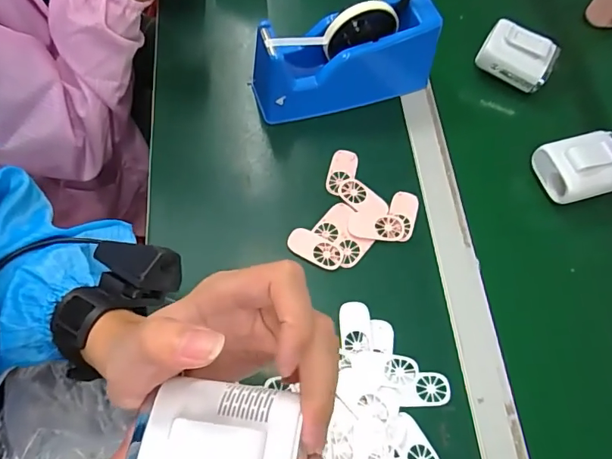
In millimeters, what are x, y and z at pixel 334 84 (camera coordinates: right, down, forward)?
(31, -159, 514)

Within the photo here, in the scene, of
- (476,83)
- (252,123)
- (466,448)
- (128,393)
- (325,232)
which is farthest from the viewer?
(476,83)

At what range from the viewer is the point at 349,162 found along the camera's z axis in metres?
0.524

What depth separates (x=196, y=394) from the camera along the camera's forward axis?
23.0 cm

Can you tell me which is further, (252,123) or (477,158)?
(477,158)

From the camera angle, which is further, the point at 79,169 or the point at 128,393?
the point at 79,169

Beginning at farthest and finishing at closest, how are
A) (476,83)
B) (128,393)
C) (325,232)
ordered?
(476,83)
(325,232)
(128,393)

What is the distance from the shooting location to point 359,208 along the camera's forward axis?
0.500 meters

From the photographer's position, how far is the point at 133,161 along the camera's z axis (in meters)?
0.747

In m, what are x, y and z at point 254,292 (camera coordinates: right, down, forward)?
(-0.024, 0.029, 0.216)

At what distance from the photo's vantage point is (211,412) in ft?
0.729

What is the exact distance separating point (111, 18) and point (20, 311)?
355mm

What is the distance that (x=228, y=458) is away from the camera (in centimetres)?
20.4

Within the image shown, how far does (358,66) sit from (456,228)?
203mm

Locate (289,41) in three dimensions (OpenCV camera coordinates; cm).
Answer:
(-1.7, -19.5, 48.2)

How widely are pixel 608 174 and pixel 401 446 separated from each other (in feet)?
1.153

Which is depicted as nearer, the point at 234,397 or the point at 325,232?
the point at 234,397

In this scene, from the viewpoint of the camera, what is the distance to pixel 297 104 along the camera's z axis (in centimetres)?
52.2

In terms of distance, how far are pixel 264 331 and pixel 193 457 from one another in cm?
6.6

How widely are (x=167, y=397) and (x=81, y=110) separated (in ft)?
1.415

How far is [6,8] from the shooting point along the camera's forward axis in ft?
1.656

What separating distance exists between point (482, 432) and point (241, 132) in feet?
1.278

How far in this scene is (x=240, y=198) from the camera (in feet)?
1.650
